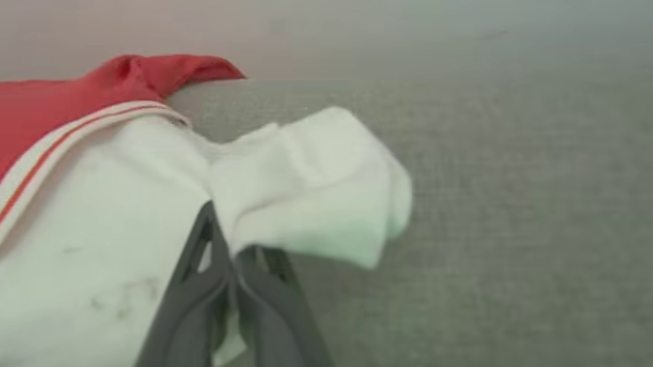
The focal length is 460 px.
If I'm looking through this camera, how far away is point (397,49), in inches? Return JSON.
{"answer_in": 16.4}
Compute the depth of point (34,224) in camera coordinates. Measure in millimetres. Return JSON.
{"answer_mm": 116}
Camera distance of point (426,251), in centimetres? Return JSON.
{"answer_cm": 15.5}
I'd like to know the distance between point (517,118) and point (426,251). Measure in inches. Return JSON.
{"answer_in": 3.0}
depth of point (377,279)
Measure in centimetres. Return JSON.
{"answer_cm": 14.8}
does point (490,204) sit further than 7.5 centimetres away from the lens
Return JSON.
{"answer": true}
